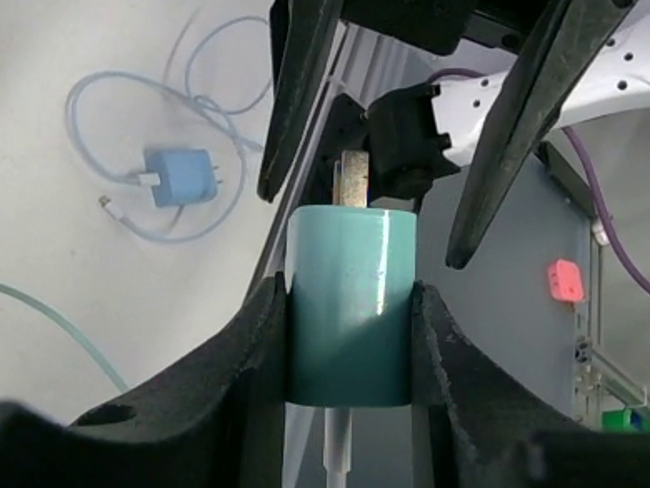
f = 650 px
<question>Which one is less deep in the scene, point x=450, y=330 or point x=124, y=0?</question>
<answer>point x=450, y=330</answer>
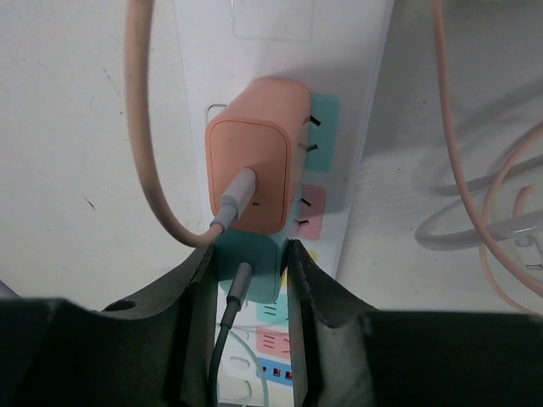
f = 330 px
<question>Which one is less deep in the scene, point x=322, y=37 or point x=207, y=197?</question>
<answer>point x=322, y=37</answer>
